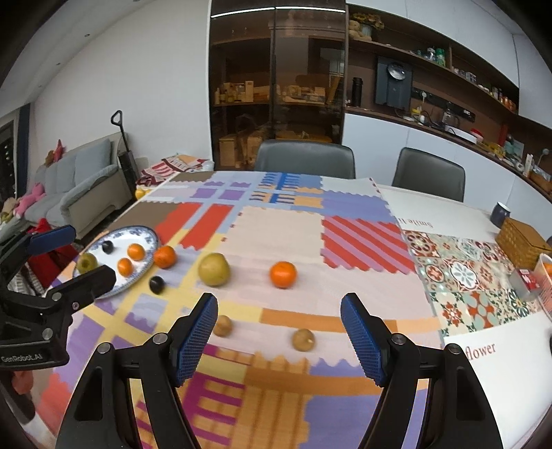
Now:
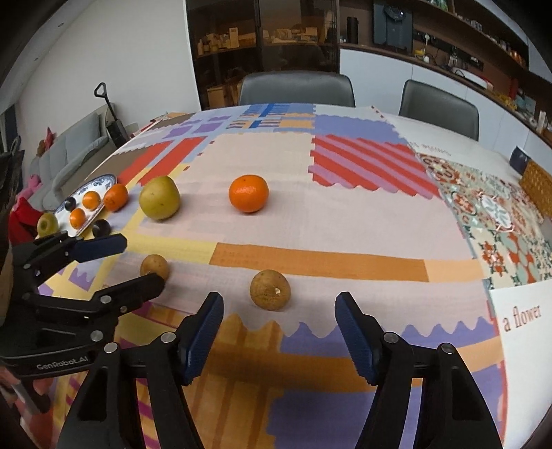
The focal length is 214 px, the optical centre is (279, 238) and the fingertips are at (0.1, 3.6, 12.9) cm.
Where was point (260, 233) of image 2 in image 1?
[292, 303]
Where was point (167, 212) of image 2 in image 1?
[221, 281]
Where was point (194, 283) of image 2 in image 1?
[250, 335]
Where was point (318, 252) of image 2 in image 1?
[329, 316]
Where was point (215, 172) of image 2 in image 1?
[250, 248]
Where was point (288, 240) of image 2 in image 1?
[310, 308]
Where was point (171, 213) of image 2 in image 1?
[223, 282]
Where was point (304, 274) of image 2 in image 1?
[321, 330]
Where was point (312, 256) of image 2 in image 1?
[326, 319]
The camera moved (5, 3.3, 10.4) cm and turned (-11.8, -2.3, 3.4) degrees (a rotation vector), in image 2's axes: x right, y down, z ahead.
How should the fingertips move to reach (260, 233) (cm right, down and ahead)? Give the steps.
In image 1: (292, 303)
Lens distortion: small
With the camera's turn undone = (292, 303) rotated by (11.8, 2.3, -3.4) degrees = (302, 256)
Shift in x = 302 − 260 = 42 px
Pixels from centre = 302 − 279 = 23 px
Depth = (focal length × move right − pixels from centre × move ahead) / shift = (214 × 5 − 23 × 10.4) / 42 = (1070 − 239.2) / 42 = 830.8 / 42 = 19.8 cm
Right of the camera = (x − centre x) × depth / focal length = (260 − 279) × 19.8 / 214 = -1.8 cm
Down from the camera = (y − centre y) × depth / focal length = (233 − 238) × 19.8 / 214 = -0.5 cm
Offset = (right, down, depth) − fingertips = (-1.8, -0.5, 19.8) − (0.1, 3.6, 12.9) = (-1.9, -4.1, 6.9) cm
Between the fingers? no
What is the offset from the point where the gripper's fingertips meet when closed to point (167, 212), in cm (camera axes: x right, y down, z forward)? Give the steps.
In image 1: (221, 281)
Lens distortion: too large to triangulate
Estimated depth ≈ 20.3 cm
Right of the camera ≈ -11.8 cm
Down from the camera ≈ -2.7 cm
Offset = (right, down, depth) − fingertips = (-11.8, -2.7, 20.3) − (0.1, 3.6, 12.9) = (-11.9, -6.3, 7.4) cm
Between the fingers? no
